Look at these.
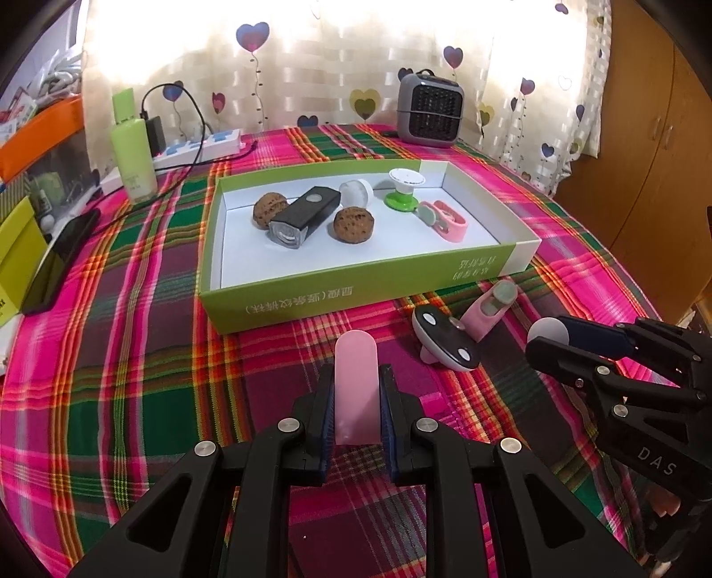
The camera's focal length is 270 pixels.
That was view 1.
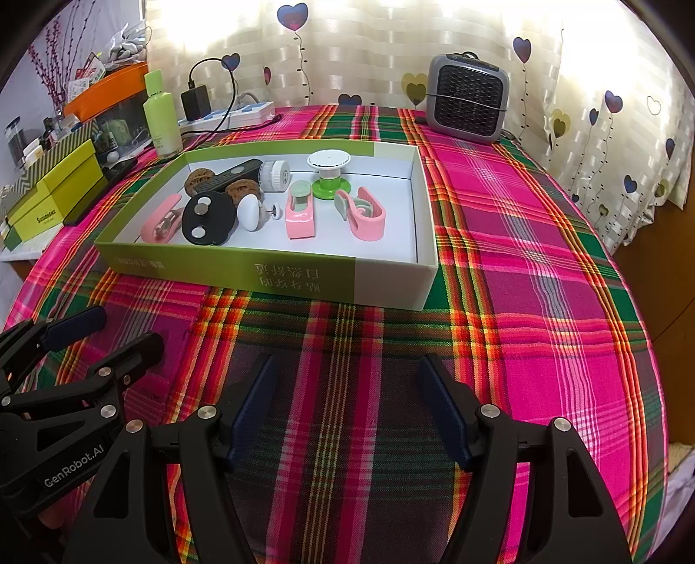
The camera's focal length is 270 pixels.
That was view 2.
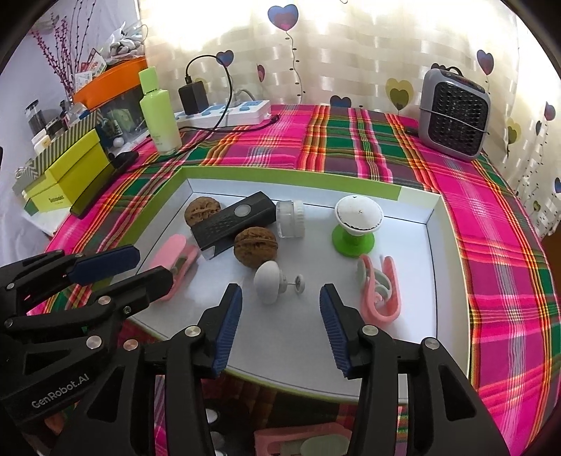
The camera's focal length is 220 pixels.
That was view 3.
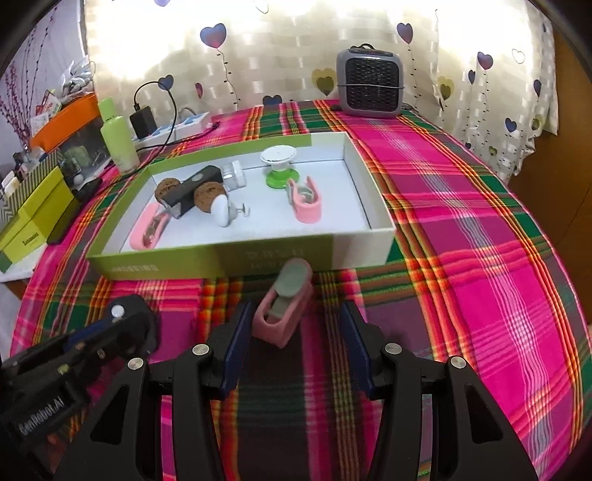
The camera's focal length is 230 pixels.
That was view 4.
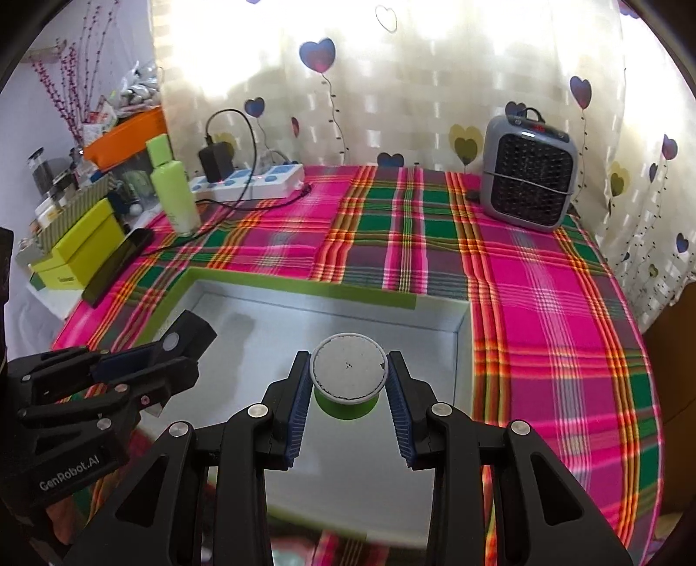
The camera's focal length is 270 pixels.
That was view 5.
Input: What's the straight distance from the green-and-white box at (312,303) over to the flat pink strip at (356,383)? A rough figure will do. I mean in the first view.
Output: About 2 inches apart.
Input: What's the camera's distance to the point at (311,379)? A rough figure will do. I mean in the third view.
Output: Its depth is about 4 inches.
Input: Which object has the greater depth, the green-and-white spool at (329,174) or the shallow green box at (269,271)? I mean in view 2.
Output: It would be the green-and-white spool.
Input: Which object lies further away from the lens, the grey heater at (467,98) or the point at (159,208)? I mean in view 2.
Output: It's the grey heater at (467,98).
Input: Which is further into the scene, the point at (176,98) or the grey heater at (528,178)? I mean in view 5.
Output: I think the point at (176,98).
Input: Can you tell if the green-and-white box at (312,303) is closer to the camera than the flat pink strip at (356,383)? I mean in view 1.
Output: no
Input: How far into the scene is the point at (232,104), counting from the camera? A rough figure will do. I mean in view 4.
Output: Depth: 18 inches.
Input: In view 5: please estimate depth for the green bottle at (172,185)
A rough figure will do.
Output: The camera is 11 inches from the green bottle at (172,185).
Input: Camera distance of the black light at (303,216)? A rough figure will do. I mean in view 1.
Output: About 7 inches from the camera.
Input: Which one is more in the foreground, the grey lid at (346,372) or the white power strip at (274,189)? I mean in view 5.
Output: The closer one is the grey lid.
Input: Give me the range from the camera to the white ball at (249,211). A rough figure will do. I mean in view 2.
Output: Somewhere near 7 inches.
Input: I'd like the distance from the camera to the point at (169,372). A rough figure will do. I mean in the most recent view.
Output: The depth is 4 inches.
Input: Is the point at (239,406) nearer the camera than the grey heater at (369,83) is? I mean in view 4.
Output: yes
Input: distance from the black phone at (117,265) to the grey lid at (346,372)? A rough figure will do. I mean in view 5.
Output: Looks like 16 inches.
